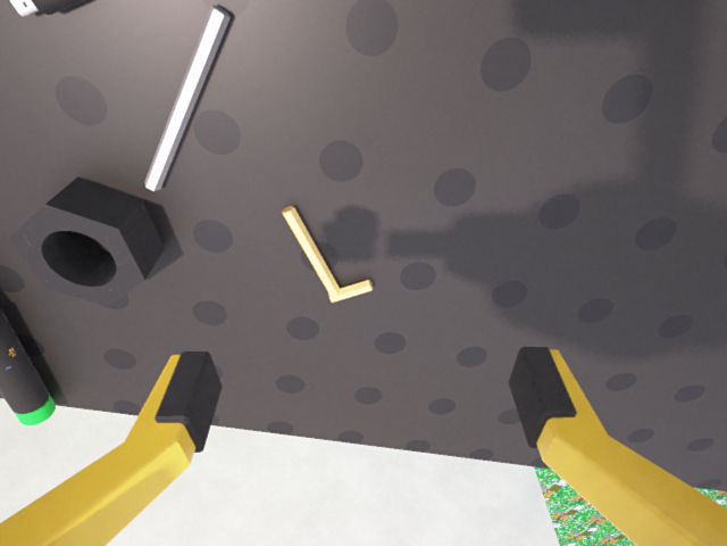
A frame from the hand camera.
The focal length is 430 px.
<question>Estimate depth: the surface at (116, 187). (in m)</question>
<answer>Somewhere near 0.156 m.</answer>
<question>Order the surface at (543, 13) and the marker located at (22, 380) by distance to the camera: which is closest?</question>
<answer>Going with the surface at (543, 13).</answer>
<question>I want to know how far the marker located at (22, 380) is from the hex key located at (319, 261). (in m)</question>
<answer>Somewhere around 0.158 m.</answer>
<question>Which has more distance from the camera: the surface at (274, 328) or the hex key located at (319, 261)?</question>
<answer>Farther: the surface at (274, 328)</answer>
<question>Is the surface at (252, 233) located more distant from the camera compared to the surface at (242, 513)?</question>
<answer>no</answer>
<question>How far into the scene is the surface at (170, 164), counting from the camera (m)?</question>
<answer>0.151 m, roughly.</answer>
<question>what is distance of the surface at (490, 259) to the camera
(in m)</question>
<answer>It's about 0.178 m away.</answer>
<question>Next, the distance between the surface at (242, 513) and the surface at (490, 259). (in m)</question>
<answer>Estimated: 0.492 m.</answer>
